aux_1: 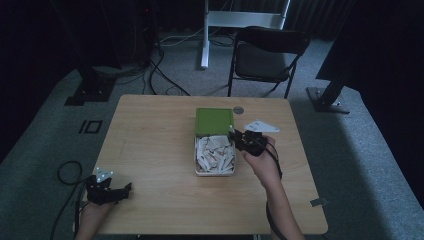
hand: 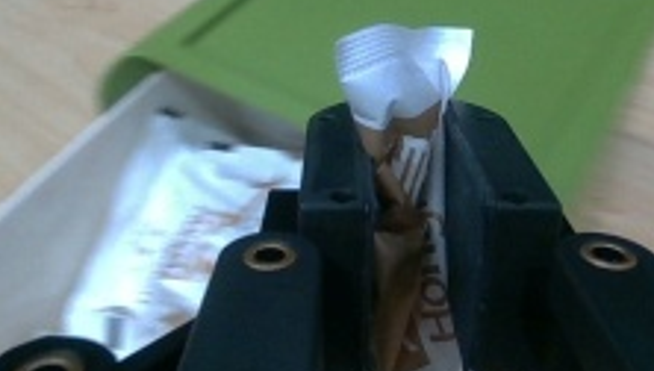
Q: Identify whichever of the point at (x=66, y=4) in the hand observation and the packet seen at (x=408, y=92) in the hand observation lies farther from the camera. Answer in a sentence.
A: The point at (x=66, y=4) in the hand observation is the farther one.
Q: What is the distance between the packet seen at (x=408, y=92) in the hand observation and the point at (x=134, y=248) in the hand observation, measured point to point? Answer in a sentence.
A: I'd say 13.5 centimeters.
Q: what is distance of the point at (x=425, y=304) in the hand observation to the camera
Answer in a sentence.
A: That's 9.4 centimeters.
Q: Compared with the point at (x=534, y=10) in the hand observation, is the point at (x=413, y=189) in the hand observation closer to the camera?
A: yes
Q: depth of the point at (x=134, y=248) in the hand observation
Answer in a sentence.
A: I'd say 20.8 centimeters.
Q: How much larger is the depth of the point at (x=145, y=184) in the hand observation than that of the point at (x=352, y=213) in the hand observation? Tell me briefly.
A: Around 13.6 centimeters, I think.
